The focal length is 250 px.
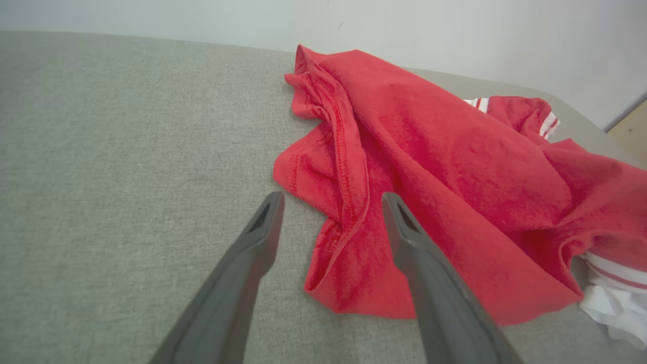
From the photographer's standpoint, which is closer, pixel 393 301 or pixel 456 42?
pixel 393 301

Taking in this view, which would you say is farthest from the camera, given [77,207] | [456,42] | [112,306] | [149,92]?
[456,42]

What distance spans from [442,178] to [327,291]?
0.349 ft

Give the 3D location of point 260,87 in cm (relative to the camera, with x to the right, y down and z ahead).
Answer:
(-6.3, -10.4, 24.1)

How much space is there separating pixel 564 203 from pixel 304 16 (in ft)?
1.636

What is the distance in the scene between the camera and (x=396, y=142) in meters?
0.177

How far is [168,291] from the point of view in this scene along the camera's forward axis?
120 millimetres

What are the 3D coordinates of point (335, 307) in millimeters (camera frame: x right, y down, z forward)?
(6, 62, 132)

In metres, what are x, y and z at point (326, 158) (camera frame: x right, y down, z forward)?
(0.002, -0.024, 0.173)

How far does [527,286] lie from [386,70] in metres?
0.187

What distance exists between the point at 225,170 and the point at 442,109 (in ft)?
0.529

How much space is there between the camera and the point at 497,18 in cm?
54.0

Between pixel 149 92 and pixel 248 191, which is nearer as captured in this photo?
pixel 248 191

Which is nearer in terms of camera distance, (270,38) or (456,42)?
(270,38)

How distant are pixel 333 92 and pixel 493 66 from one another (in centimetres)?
66.1

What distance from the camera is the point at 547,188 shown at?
15.9cm

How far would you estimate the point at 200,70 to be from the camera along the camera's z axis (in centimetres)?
24.3

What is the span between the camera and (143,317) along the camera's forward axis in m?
0.112

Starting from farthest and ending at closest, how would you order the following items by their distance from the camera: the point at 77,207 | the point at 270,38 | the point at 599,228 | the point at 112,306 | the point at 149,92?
the point at 270,38, the point at 149,92, the point at 599,228, the point at 77,207, the point at 112,306

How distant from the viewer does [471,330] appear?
2.20 inches

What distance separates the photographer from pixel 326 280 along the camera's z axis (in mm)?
135

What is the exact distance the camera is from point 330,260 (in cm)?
14.1

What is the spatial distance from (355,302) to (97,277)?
5.19 inches
